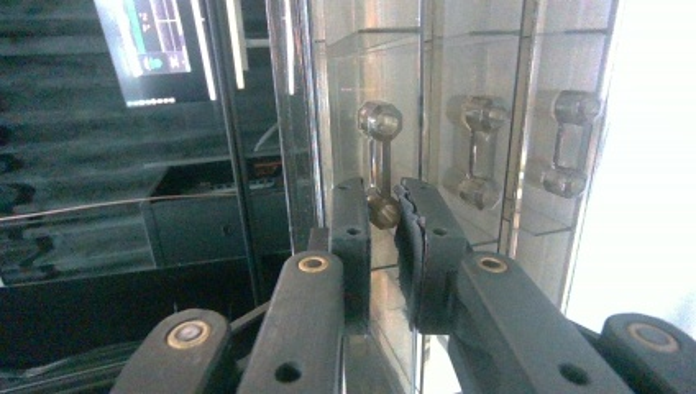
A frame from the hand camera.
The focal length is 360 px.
what depth is the metal drawer handle located at [378, 123] at
(Unit: centimetres)
The metal drawer handle located at [378, 123] appears at a camera distance of 9.0 centimeters.
What's the depth of the spot at pixel [647, 51] in this frame, in centimetres?
The spot at pixel [647, 51] is at a depth of 9.1 centimeters.
depth from camera for the spot at pixel [585, 181]
(Unit: centimetres)
Looking through the camera, the spot at pixel [585, 181] is about 10.8 centimeters away.
From the camera, how far is the spot at pixel [430, 248], in centimetres?
Relative to the camera, the spot at pixel [430, 248] sits at a depth of 7.5 centimeters.
Could you tell me how far apart the spot at pixel [568, 140] and the metal drawer handle located at [378, 123] really are, in centimetres?
A straight line from the spot at pixel [568, 140] to the metal drawer handle located at [378, 123] would be 5.9 centimeters long.
How far does the spot at pixel [568, 140] lie from the point of view of this shot, in centimetres?
The spot at pixel [568, 140] is at a depth of 10.4 centimeters.
Quick sanity check: the spot at pixel [214, 348] more than 2 centimeters out from the camera?
yep
